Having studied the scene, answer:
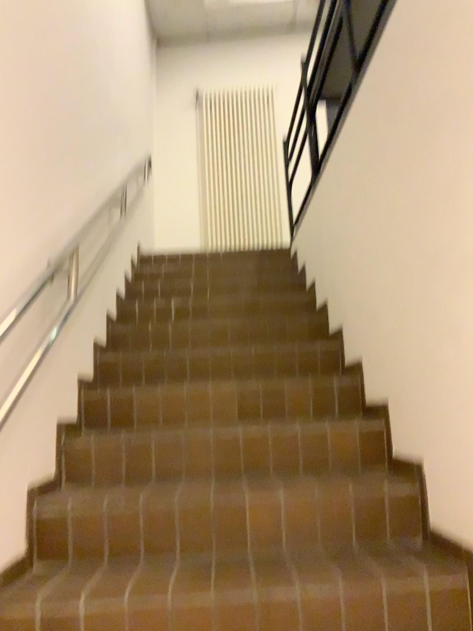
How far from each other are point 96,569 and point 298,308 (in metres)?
2.11

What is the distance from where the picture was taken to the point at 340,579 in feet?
5.03

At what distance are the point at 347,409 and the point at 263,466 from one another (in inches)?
21.9

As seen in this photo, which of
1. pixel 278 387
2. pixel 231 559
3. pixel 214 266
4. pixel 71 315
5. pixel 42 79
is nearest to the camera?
pixel 231 559

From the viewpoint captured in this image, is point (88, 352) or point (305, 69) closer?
point (88, 352)

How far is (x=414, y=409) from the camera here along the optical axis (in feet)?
5.25

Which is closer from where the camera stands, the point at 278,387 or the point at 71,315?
the point at 71,315

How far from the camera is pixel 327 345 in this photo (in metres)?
2.73

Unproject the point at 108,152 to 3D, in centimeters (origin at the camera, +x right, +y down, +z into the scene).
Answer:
(-76, -93, 314)

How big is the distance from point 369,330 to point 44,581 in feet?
4.56

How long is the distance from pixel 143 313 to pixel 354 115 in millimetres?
1816

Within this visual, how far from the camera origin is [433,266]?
143cm

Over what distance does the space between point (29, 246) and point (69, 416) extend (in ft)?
2.39

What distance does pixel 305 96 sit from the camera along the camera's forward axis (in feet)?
9.59

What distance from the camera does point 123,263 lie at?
3785 mm

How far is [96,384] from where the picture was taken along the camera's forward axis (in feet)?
7.93

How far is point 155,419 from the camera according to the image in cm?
212

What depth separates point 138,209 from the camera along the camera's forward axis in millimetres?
4383

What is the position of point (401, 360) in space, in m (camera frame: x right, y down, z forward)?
(0.53, 0.16, 1.69)

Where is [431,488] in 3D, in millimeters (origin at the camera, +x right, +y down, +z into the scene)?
(563, 516, 1519)

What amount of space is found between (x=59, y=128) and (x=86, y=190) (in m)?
0.46

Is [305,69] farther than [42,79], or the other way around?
[305,69]

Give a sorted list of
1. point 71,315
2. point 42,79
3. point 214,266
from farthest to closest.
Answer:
point 214,266 → point 71,315 → point 42,79
